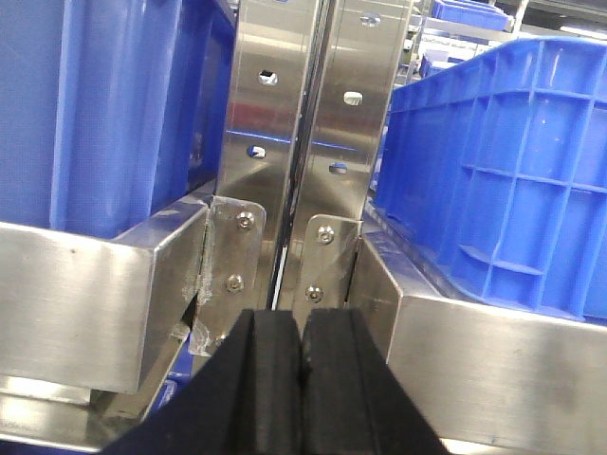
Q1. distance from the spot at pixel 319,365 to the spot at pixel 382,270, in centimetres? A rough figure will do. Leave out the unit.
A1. 23

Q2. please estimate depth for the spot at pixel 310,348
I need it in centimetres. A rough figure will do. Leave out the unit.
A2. 9

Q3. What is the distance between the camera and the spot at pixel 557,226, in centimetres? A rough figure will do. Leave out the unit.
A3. 27

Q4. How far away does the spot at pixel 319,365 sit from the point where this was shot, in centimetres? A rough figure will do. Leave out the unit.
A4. 9

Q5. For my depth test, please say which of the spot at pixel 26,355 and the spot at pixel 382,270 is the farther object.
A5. spot at pixel 382,270

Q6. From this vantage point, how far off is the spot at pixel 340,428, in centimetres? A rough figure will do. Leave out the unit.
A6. 7

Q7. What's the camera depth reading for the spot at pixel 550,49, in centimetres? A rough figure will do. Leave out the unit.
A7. 26

